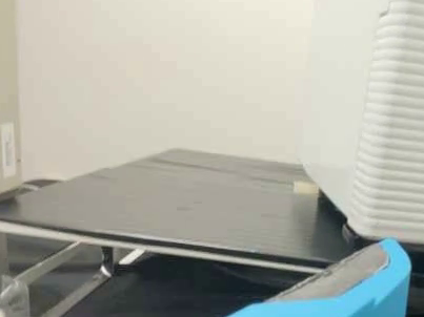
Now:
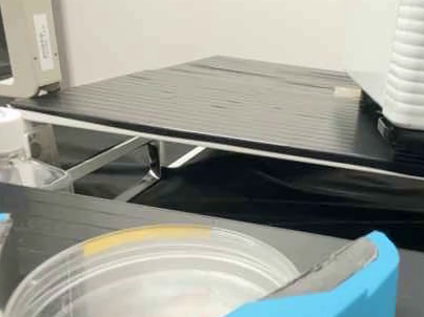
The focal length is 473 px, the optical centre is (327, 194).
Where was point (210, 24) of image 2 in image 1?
[169, 119]
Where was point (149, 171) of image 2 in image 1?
[101, 268]
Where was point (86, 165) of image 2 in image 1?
[36, 269]
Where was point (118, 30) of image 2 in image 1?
[73, 123]
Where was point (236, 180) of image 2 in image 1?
[192, 274]
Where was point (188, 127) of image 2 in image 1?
[154, 234]
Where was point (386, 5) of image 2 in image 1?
[345, 124]
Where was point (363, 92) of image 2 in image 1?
[321, 190]
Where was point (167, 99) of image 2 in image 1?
[130, 201]
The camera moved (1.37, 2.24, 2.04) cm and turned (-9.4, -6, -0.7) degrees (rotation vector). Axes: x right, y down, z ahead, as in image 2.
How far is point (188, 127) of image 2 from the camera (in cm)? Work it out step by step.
Same point in image 1: (154, 234)
Lens distortion: small
Without the rotation = (154, 234) rotated by (9.4, 6, 0.7) degrees = (208, 154)
Disparity in y = 154 − 127 = 27 px
Pixels from centre = 154 − 194 = -40 px
Depth = (focal length × move down − pixels from centre × move ahead) / disparity = (473 × 2.24 − (-40) × 2.04) / 27 = (1059.52 − (-81.6)) / 27 = 1141.12 / 27 = 42.3 cm
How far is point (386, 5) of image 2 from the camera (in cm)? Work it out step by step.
Same point in image 1: (345, 124)
Lens distortion: small
Without the rotation = (345, 124) rotated by (9.4, 6, 0.7) degrees = (398, 41)
Disparity in y = 41 − 5 = 36 px
Pixels from centre = 41 − 194 = -153 px
Depth = (focal length × move down − pixels from centre × move ahead) / disparity = (473 × 2.24 − (-153) × 2.04) / 36 = (1059.52 − (-312.12)) / 36 = 1371.64 / 36 = 38.1 cm
